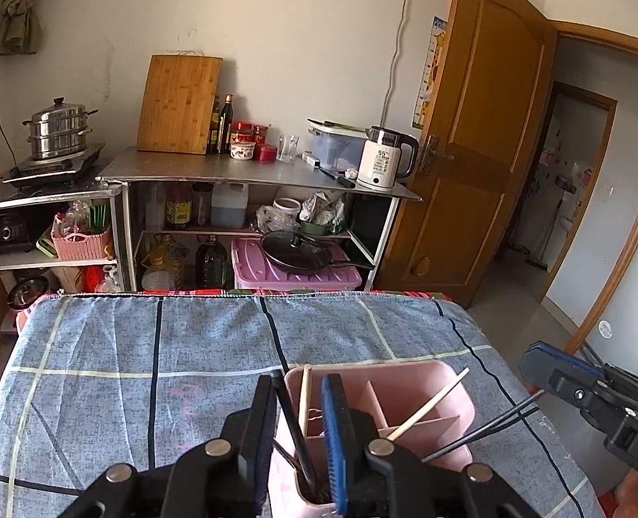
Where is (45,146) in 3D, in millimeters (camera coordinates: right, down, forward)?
(-948, -445, 804)

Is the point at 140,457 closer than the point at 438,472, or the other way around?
the point at 438,472

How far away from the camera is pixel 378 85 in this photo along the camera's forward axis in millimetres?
1465

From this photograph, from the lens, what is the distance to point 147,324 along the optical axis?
40.2cm

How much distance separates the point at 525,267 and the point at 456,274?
6.980ft

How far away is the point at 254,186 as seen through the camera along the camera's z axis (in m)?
1.50

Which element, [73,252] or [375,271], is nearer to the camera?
[73,252]

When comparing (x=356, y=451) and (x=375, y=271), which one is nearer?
(x=356, y=451)

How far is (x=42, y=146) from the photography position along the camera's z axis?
798 mm

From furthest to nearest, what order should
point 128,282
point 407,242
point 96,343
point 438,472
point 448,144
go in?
point 407,242 > point 448,144 > point 128,282 > point 96,343 > point 438,472

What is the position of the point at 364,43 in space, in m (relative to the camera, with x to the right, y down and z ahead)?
(0.234, -1.060, 1.329)

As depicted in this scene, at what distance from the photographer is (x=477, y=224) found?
1661 mm

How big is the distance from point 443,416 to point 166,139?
1.39m

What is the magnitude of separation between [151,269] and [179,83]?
0.81 metres

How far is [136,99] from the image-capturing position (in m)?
1.14

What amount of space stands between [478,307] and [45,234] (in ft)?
8.28

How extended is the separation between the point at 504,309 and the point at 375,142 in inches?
70.57

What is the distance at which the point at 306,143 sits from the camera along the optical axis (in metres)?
1.51

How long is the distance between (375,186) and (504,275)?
228.5 cm

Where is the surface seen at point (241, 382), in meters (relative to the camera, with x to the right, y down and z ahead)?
(-0.091, 0.145, 0.359)

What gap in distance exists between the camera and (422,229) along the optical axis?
1.54 meters

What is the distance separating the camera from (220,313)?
1.508 ft

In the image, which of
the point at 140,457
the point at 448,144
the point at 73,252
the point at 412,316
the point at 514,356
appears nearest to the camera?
the point at 140,457
